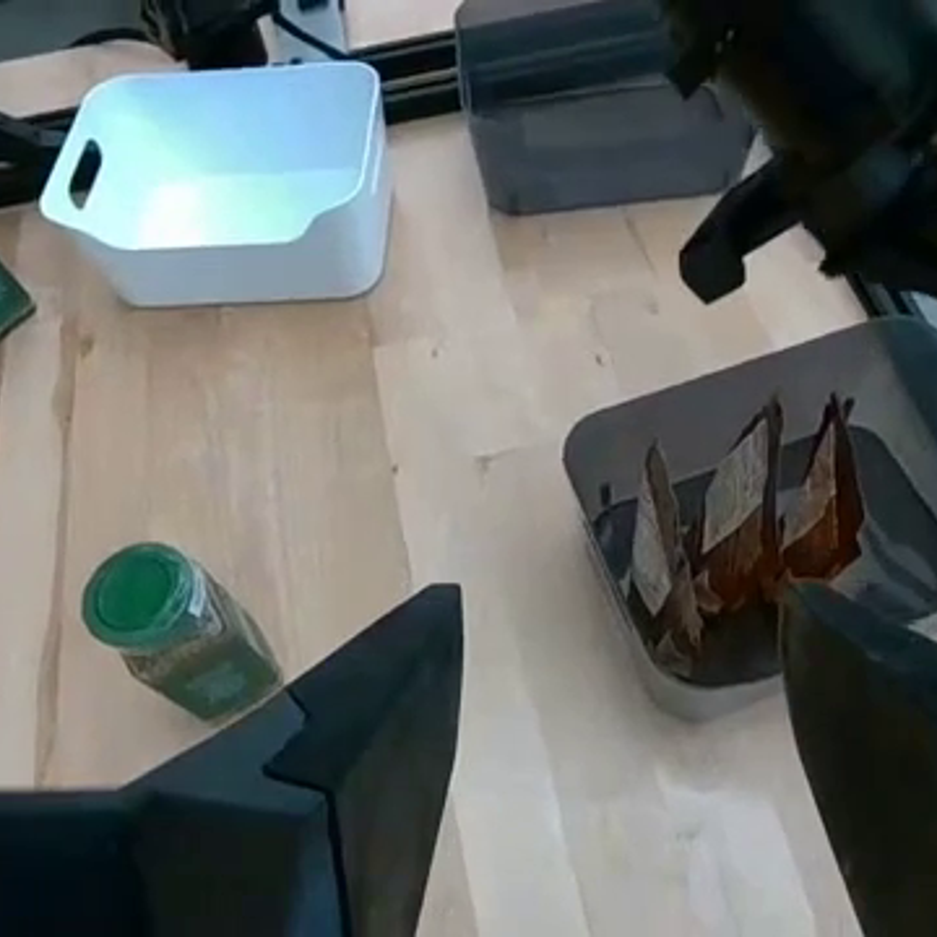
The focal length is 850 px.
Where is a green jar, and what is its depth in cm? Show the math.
Location: (160, 612)
Edge pixels: (139, 676), (223, 592)
Size in pixels = √((223 - 139)² + (676 - 592)²) = 119 px
Physical size ≈ 4.6 cm
Distance = focal length × physical size / size in pixels = 850 × 4.6 / 119 = 32.9 cm
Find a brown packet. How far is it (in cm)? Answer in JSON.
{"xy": [737, 555], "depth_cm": 34.8}
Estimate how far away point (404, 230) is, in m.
0.579
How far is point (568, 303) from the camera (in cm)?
53.6
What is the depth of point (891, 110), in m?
0.215
